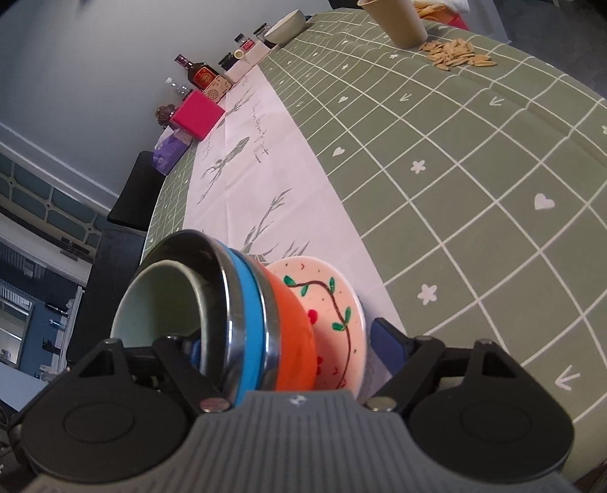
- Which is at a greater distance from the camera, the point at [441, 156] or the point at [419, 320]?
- the point at [441, 156]
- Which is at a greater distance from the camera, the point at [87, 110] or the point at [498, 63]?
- the point at [87, 110]
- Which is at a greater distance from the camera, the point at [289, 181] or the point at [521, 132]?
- the point at [289, 181]
